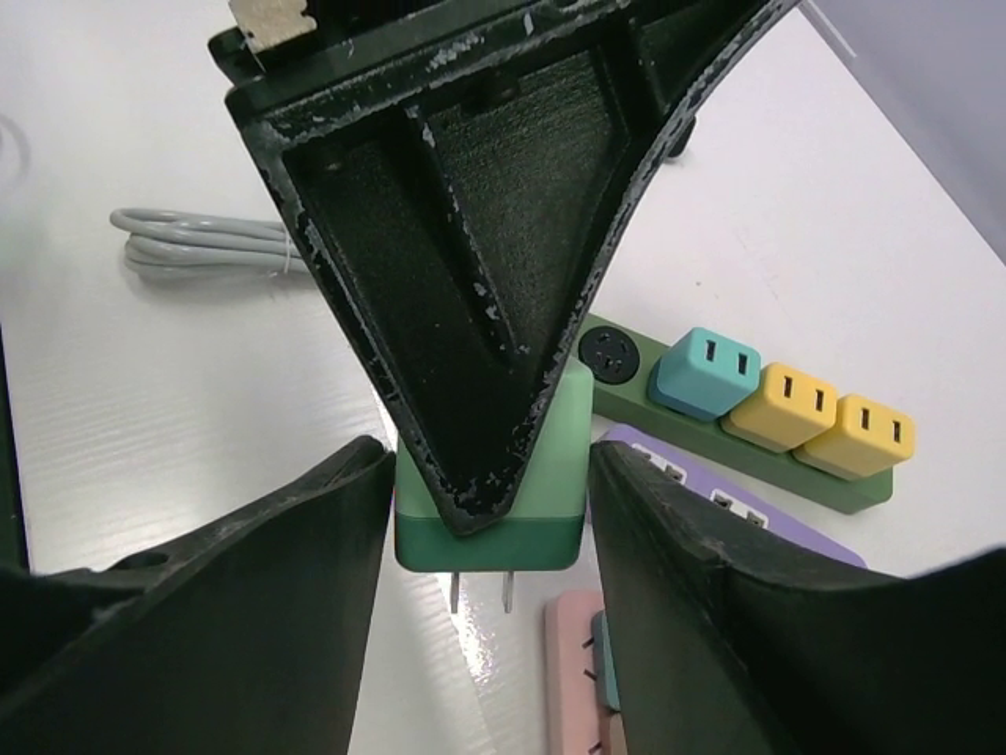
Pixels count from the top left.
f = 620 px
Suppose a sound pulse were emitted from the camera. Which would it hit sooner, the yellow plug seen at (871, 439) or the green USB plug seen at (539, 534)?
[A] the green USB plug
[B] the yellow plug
A
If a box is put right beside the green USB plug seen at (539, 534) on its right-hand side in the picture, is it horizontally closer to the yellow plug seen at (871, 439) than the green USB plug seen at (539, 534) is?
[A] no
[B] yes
B
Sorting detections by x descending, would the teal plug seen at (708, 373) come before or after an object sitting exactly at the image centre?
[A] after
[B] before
B
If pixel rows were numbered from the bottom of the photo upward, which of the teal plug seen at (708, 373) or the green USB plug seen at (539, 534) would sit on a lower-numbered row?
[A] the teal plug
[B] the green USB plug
B
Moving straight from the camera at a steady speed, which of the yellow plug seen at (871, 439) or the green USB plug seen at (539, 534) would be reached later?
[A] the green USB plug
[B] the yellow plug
B
